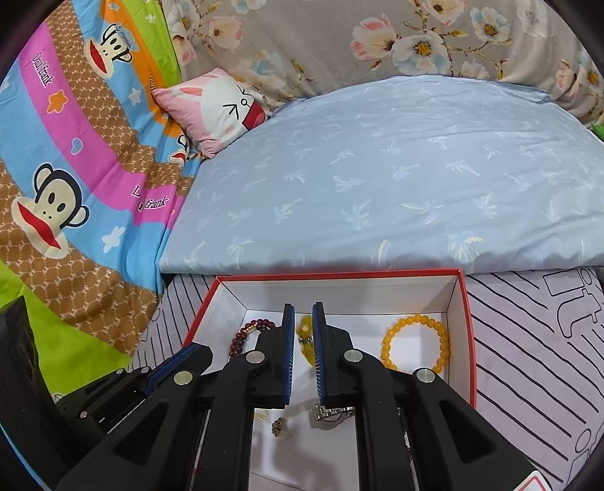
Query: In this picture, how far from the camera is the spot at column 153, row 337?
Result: 29.2 cm
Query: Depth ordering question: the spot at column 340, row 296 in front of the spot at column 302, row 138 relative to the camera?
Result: yes
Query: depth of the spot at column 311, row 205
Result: 31.1 cm
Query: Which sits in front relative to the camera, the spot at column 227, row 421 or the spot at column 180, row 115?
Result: the spot at column 227, row 421
